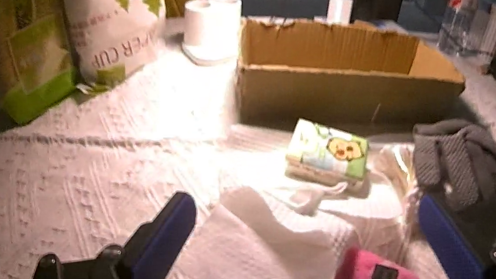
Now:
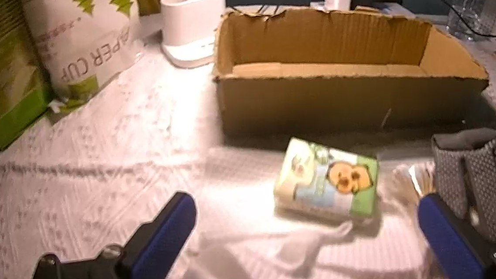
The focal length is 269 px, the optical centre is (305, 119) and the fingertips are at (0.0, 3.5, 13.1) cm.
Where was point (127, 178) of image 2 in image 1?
[155, 149]
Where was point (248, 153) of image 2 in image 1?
[263, 131]
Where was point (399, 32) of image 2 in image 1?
[390, 44]
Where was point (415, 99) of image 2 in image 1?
[401, 97]
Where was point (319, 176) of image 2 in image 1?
[321, 146]
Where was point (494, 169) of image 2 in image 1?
[464, 150]
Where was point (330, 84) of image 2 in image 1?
[331, 79]
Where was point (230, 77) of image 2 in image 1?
[252, 68]
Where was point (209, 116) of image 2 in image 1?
[227, 104]
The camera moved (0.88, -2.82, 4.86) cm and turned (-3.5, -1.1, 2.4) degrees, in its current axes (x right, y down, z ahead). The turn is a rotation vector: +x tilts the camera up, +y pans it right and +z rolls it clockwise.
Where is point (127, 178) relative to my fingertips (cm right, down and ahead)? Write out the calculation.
Same point in image 1: (155, 149)
Lens distortion: too large to triangulate
Depth by eye ≈ 18.2 cm
Right of the camera ≈ -14.5 cm
Down from the camera ≈ 4.8 cm
From the fingertips = (right, down, depth) - fingertips = (-14.5, 4.8, 18.2) - (0.0, 3.5, 13.1) = (-14.5, 1.3, 5.1) cm
Would the fingertips close on that exact spot? no
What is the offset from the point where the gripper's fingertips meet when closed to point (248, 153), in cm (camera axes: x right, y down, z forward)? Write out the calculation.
Same point in image 1: (263, 131)
Lens distortion: small
Without the rotation = (263, 131) rotated by (3.5, 1.1, -2.4) degrees = (269, 116)
Disparity in y = 116 - 153 = -37 px
Pixels from centre = 116 - 119 = -3 px
Depth = (focal length * move down - pixels from centre * move ahead) / disparity = (269 * (-2.82) - (-3) * 4.86) / (-37) = (-758.58 - (-14.58)) / (-37) = -744 / (-37) = 20.1 cm
Right of the camera = (x - centre x) * depth / focal length = (248 - 305) * 20.1 / 269 = -4.3 cm
Down from the camera = (y - centre y) * depth / focal length = (153 - 119) * 20.1 / 269 = 2.5 cm
From the fingertips = (right, down, depth) - fingertips = (-4.3, 2.5, 20.1) - (0.0, 3.5, 13.1) = (-4.3, -1.0, 7.0) cm
Would the fingertips close on that exact spot? no
